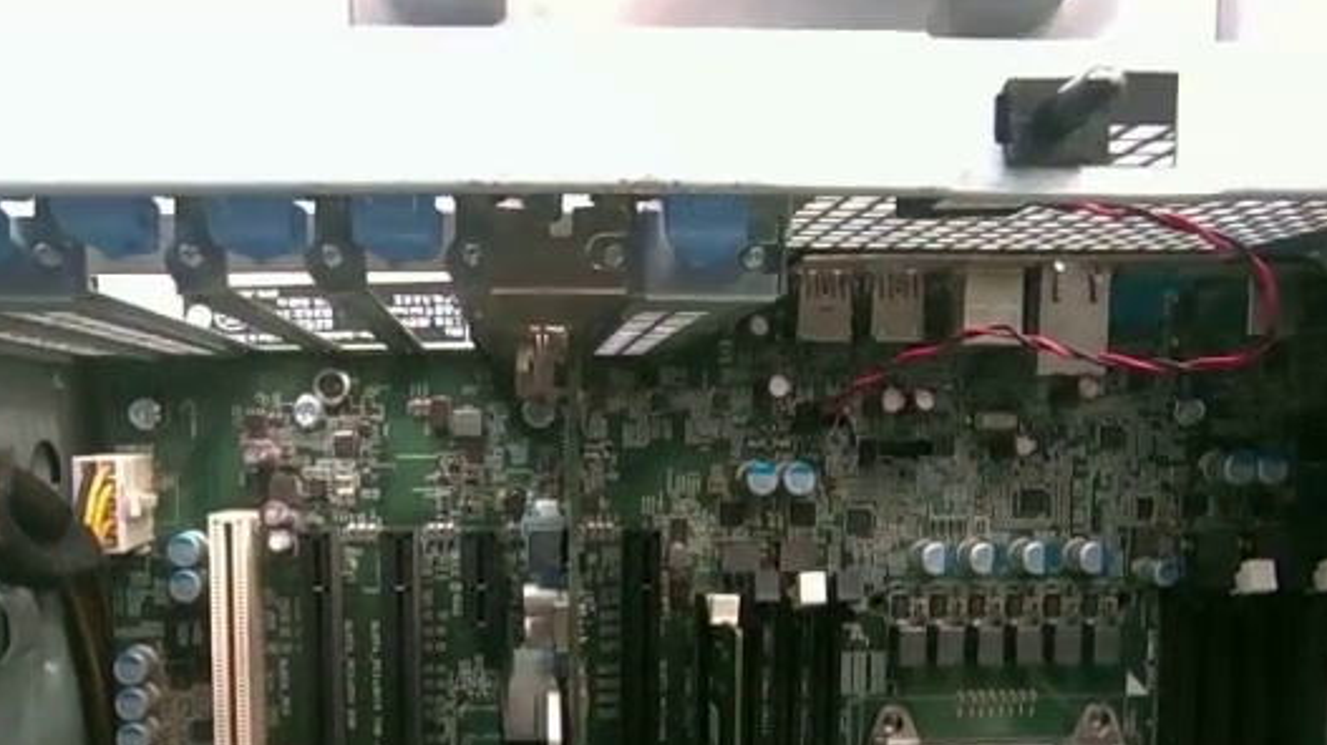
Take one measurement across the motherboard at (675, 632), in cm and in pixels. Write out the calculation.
True size ≈ 27.2 cm
Edge pixels: (117, 632), (1154, 632)
Apparent size = 1154 - 117 = 1037 px
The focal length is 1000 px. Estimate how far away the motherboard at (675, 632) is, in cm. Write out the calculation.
Depth = focal length · true size / apparent size = 1000 · 27.2 / 1037 = 26.2 cm
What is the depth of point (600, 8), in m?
0.263
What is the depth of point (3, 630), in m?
0.215
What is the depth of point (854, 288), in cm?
24.1
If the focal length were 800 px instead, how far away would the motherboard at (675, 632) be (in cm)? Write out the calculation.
Depth = focal length · true size / apparent size = 800 · 27.2 / 1037 = 21.0 cm
